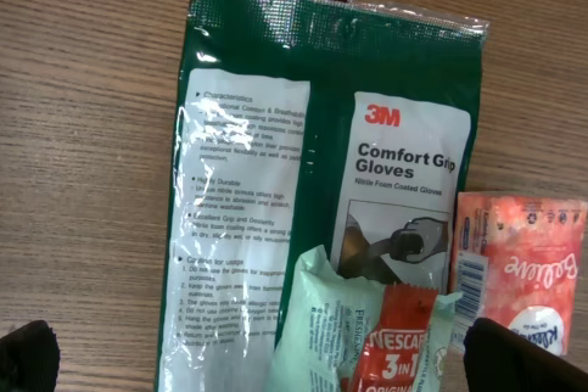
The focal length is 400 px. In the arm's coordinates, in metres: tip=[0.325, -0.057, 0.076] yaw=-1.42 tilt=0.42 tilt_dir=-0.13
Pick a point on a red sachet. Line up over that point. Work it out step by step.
Red sachet: at (386, 370)
Spot straight below the gripper: (240, 274)
Gap right in the image ≈ 0.046 m
Gap up in the image ≈ -0.024 m
Image right, in the arm's axes = (cos(yaw), sin(yaw)) = (cos(-1.42), sin(-1.42)) = (0.150, -0.989)
Image up, in the arm's axes = (-sin(yaw), cos(yaw)) = (0.989, 0.150)
Move = gap right × image right + gap up × image up = 0.046 × (0.150, -0.989) + (-0.024) × (0.989, 0.150) = (-0.017, -0.049) m
Goal = tip + move = (0.325, -0.057) + (-0.017, -0.049) = (0.308, -0.106) m
Distance to move = √((-0.017)² + (-0.049)²) = 0.052 m
Already lined up (within 0.02 m)? 0.052 ≥ 0.02, so no
